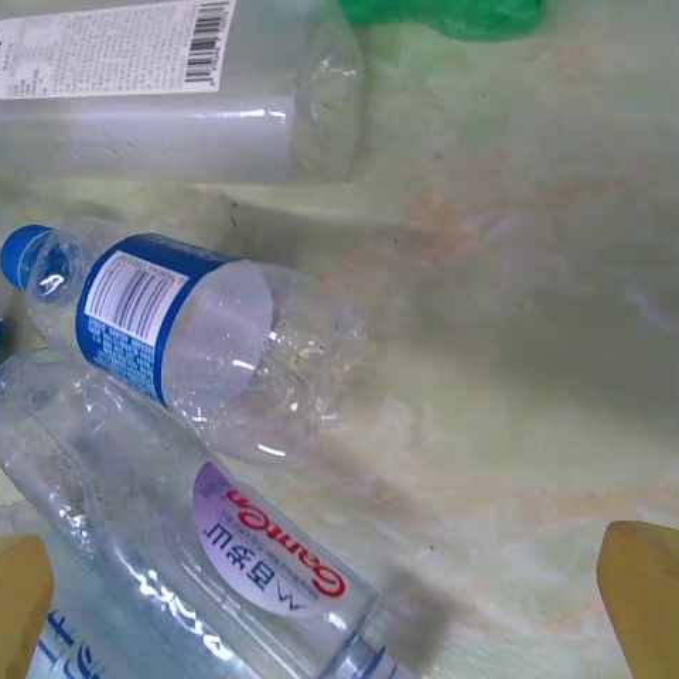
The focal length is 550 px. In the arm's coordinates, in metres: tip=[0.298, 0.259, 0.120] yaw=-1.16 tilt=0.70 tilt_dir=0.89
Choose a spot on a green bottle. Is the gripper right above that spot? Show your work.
Green bottle: pixel (480, 27)
Spot straight below the gripper: (433, 492)
Gap right in the image ~ 0.031 m
Gap up in the image ~ 0.148 m
Image right, in the arm's axes = (cos(yaw), sin(yaw)) = (cos(-1.16), sin(-1.16)) = (0.399, -0.917)
Image up, in the arm's axes = (-sin(yaw), cos(yaw)) = (0.917, 0.399)
Move = gap right * image right + gap up * image up = 0.031 * (0.399, -0.917) + 0.148 * (0.917, 0.399) = (0.148, 0.031) m
Goal = tip + move = (0.298, 0.259) + (0.148, 0.031) = (0.446, 0.290) m
Length of the move = sqrt(0.148**2 + 0.031**2) = 0.151 m
Lined up (within 0.02 m)? 0.151 >= 0.02, so no
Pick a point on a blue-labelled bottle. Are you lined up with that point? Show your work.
Blue-labelled bottle: pixel (241, 345)
Spot straight below the gripper: (433, 492)
Gap right in the image ~ -0.042 m
Gap up in the image ~ 0.047 m
Image right, in the arm's axes = (cos(yaw), sin(yaw)) = (cos(-1.16), sin(-1.16)) = (0.399, -0.917)
Image up, in the arm's axes = (-sin(yaw), cos(yaw)) = (0.917, 0.399)
Move = gap right * image right + gap up * image up = -0.042 * (0.399, -0.917) + 0.047 * (0.917, 0.399) = (0.026, 0.057) m
Goal = tip + move = (0.298, 0.259) + (0.026, 0.057) = (0.324, 0.316) m
Length of the move = sqrt(0.026**2 + 0.057**2) = 0.063 m
Lined up (within 0.02 m)? 0.063 >= 0.02, so no
